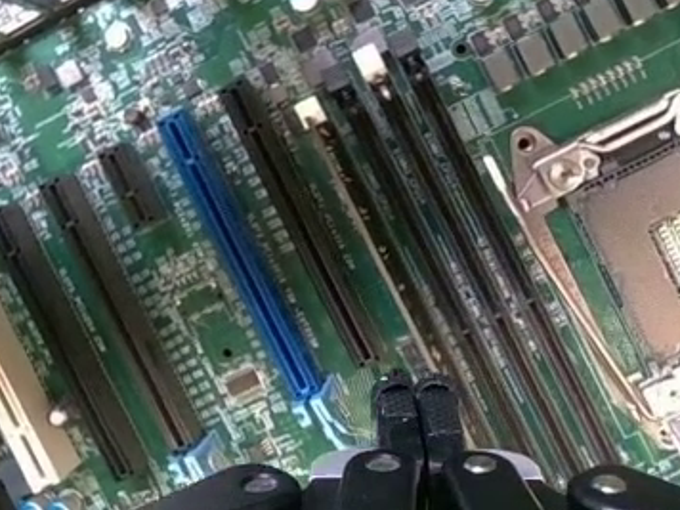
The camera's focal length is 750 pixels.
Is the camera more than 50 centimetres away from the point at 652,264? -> no
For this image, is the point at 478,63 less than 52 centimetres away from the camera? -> yes
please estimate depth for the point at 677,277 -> around 21.1 centimetres
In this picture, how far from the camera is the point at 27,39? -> around 22.4 centimetres
